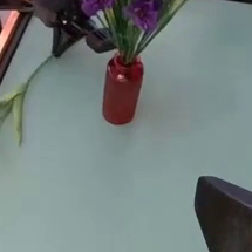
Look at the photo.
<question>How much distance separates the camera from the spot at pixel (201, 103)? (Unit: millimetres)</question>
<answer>658 mm.</answer>
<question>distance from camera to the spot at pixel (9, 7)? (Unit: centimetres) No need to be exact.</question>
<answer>I'd say 69 cm.</answer>
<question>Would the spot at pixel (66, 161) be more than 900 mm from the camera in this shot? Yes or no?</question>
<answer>No</answer>
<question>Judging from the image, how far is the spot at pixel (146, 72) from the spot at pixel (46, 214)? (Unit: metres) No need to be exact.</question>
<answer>Close to 0.30 m.</answer>
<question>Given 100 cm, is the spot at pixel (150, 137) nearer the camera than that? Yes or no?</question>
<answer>Yes</answer>
